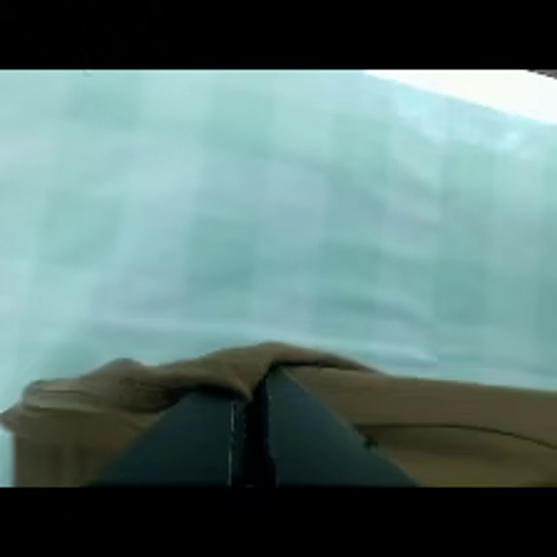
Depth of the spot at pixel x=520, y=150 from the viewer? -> 407 millimetres
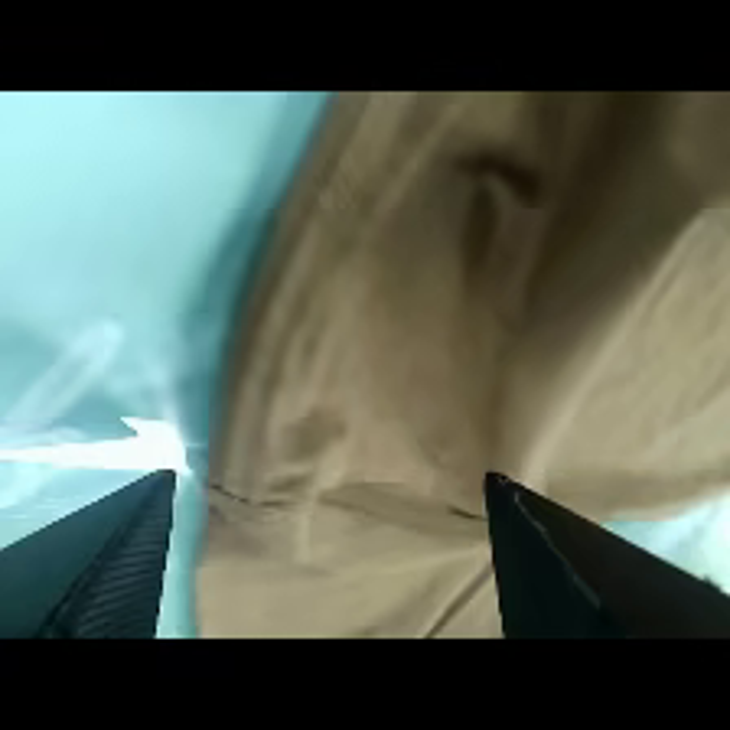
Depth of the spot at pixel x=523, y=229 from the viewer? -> 229 millimetres
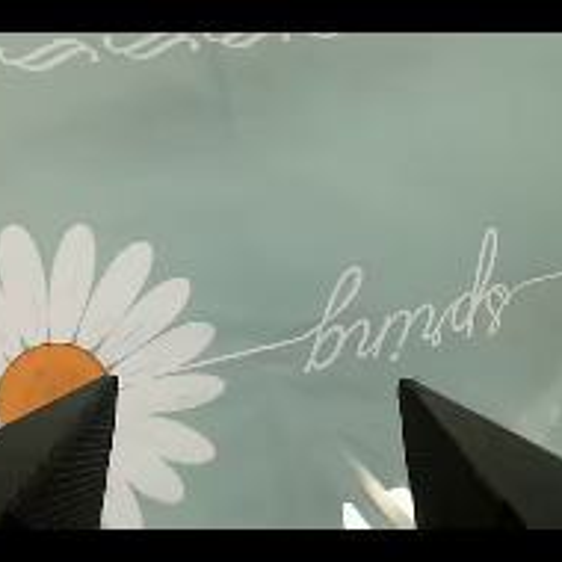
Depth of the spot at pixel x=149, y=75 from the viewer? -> 248 millimetres
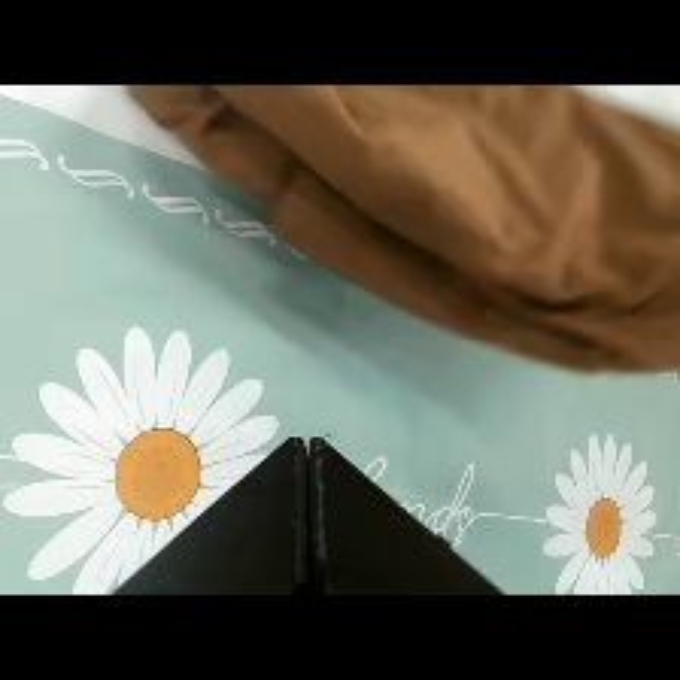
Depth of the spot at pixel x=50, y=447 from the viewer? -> 277 millimetres
